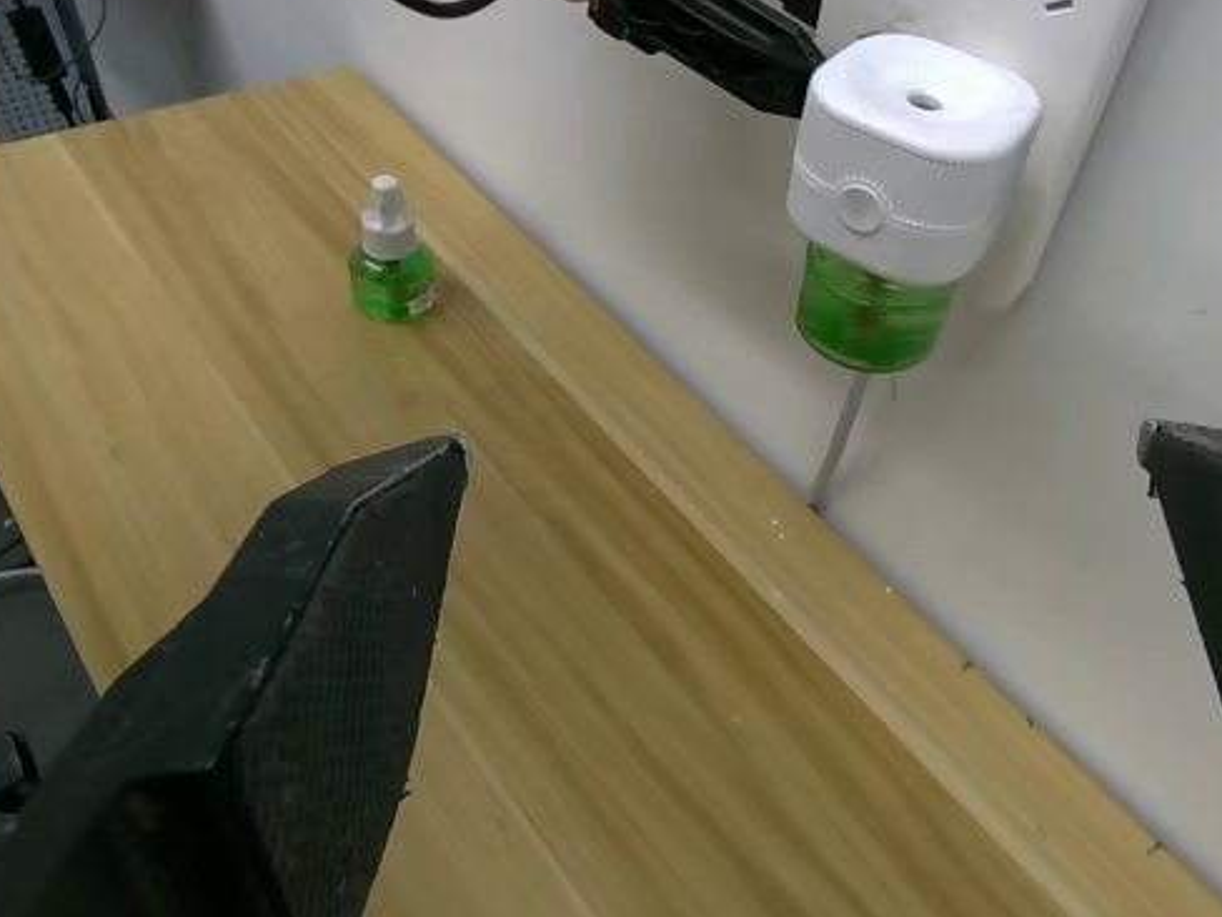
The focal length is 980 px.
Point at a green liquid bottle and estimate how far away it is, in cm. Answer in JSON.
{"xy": [872, 324], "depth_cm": 31.0}
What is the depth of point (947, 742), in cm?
39.9
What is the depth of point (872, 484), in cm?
49.3
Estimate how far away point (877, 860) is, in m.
0.360
